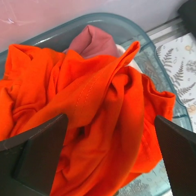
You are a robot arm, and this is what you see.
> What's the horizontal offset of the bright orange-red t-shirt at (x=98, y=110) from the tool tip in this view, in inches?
0.4in left
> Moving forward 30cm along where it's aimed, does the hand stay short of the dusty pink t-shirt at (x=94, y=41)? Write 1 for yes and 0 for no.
0
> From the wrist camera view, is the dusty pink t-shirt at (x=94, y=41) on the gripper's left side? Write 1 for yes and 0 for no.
1
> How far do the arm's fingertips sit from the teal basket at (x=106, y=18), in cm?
14.9cm
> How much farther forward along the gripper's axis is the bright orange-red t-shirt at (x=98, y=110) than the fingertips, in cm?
0.6cm
